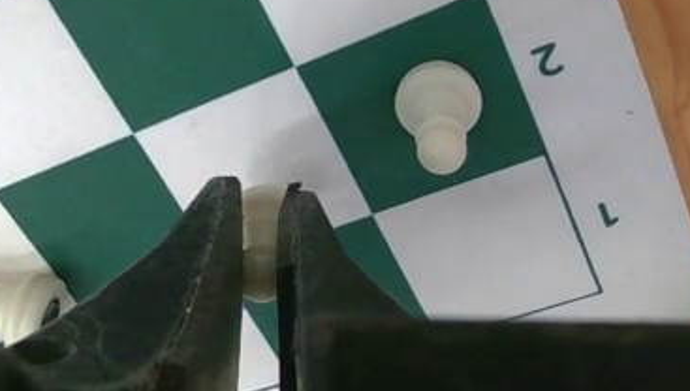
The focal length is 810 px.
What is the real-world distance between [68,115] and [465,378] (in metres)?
0.142

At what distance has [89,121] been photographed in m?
0.161

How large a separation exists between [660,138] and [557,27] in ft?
0.104

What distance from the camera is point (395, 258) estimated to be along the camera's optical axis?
17.7 centimetres

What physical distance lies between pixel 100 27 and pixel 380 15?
0.053 m

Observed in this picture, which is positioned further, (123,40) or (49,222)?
(49,222)

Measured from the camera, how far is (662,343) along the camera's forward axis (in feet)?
0.116

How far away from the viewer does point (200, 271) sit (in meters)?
0.099

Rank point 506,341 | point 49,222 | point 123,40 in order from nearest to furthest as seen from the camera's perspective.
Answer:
point 506,341
point 123,40
point 49,222

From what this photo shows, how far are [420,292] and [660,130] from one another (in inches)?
2.38

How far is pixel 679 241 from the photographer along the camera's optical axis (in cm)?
17.2

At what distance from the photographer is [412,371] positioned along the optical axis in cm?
3.4

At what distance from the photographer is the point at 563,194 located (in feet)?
0.545

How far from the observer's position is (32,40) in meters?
0.151

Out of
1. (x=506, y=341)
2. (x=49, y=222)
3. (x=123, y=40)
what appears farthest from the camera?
(x=49, y=222)

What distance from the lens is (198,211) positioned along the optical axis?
125 millimetres

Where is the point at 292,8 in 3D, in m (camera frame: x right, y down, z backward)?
(-0.010, -0.035, -0.146)

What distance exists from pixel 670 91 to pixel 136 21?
0.333 feet

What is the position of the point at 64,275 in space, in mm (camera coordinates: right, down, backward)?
(-64, 18, -184)

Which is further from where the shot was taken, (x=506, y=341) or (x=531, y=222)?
(x=531, y=222)

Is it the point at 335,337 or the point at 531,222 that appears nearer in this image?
the point at 335,337

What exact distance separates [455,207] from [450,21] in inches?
1.62

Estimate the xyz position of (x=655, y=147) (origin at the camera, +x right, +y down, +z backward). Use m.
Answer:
(0.060, -0.010, -0.159)
